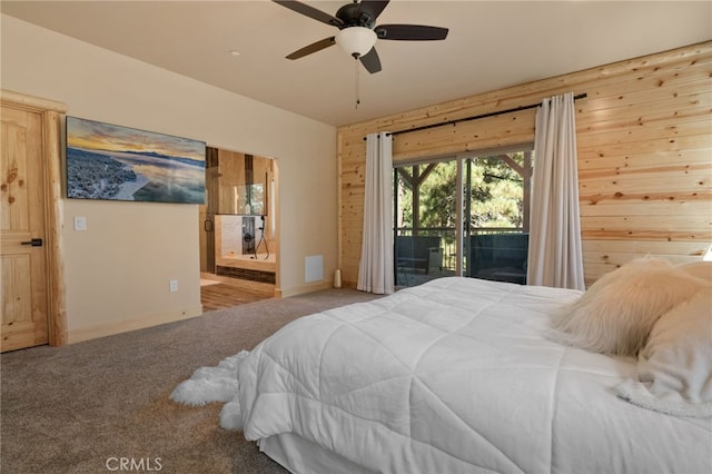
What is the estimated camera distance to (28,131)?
9.25ft

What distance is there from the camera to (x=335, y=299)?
15.1 feet

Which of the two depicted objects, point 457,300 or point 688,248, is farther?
point 688,248

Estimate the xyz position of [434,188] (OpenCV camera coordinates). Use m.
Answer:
(1.13, -0.70, 4.81)

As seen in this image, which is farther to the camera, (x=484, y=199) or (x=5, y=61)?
(x=484, y=199)

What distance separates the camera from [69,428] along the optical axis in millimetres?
1678

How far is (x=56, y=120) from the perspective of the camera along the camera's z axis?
286 cm

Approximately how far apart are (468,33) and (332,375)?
2966 millimetres

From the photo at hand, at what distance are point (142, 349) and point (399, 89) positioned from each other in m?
3.77

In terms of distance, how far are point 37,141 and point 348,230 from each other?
12.5ft

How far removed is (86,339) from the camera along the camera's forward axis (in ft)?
9.80

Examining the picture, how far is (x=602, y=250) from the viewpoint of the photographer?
350cm

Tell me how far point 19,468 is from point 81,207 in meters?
2.30

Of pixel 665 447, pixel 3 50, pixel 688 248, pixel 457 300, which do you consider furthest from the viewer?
pixel 688 248

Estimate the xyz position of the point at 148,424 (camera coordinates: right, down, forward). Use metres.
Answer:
(-1.06, 0.96, 1.71)

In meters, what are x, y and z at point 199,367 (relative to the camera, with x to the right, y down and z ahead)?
(-1.12, 0.94, 2.40)

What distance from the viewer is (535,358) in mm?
1016

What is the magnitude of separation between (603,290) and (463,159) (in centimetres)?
343

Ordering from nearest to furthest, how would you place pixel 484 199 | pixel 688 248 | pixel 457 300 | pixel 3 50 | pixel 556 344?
pixel 556 344 < pixel 457 300 < pixel 3 50 < pixel 688 248 < pixel 484 199

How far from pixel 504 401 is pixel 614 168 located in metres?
3.59

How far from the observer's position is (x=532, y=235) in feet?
12.4

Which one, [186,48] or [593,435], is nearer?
[593,435]

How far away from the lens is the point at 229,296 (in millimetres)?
5059
